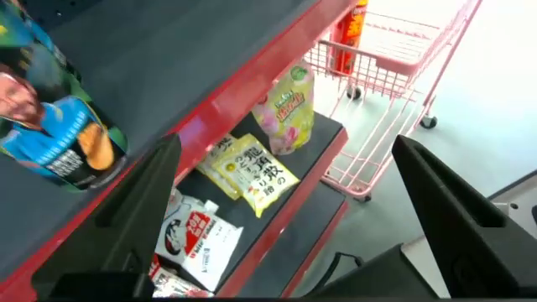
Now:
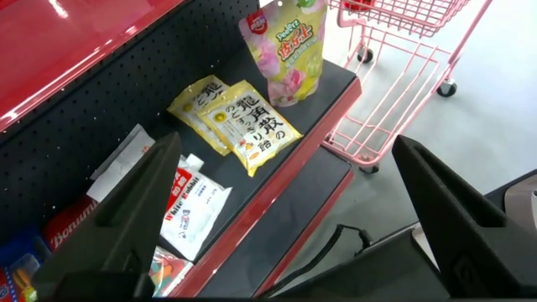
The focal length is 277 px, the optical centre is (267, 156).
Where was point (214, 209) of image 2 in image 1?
[229, 246]
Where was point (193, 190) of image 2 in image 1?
[211, 231]
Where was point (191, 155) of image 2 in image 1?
[208, 201]
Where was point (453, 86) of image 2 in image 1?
[434, 120]
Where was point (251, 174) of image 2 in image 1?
[258, 216]
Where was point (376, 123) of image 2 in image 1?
[366, 157]
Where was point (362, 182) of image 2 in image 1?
[356, 211]
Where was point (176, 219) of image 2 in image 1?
[199, 256]
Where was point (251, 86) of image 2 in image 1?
[255, 139]
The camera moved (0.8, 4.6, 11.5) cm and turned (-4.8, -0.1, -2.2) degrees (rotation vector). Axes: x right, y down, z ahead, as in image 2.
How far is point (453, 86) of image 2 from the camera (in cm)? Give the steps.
In image 1: (434, 120)
Lens distortion: small
Corrected for the turn = (434, 120) rotated by (4.8, 0.1, 2.2) degrees = (439, 103)
Shift in y = 103 − 86 = 17 px
Pixels from centre = 103 − 156 = -53 px
Depth = (focal length × move down − pixels from centre × move ahead) / shift = (277 × 4.6 − (-53) × 11.5) / 17 = (1274.2 − (-609.5)) / 17 = 1883.7 / 17 = 110.8 cm
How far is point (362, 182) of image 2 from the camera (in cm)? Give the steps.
In image 1: (356, 211)
Lens distortion: small
Corrected for the turn = (356, 211) rotated by (4.8, 0.1, 2.2) degrees = (354, 191)
Shift in y = 191 − 182 = 9 px, too small to triangulate
Depth ≈ 101.0 cm
